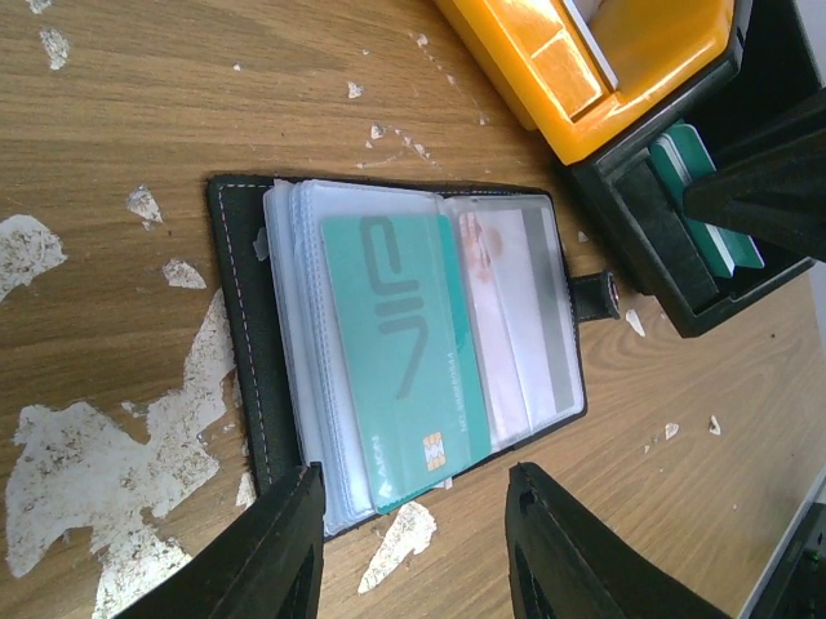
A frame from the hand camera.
Q: Align with the orange bin at (577, 83): left or right?
A: right
Q: Tell me the distance between the camera and the orange bin at (577, 83). In centimeters, please. Just the number.
A: 19
Q: How far does the hand need to go straight ahead to be even with the teal credit card at (394, 265), in centimeters? Just the number.
A: 8
Q: How far should the fingers shift up or down, in the wrist frame, to be in line with the orange bin at (577, 83), in centimeters? Just the number. Positive means up.
A: +7
Q: Which way should you move, and how far in each direction, so you point directly at the teal credit card at (394, 265), in centimeters? Just the number. Use signs: + is right and up.
A: -1, +2
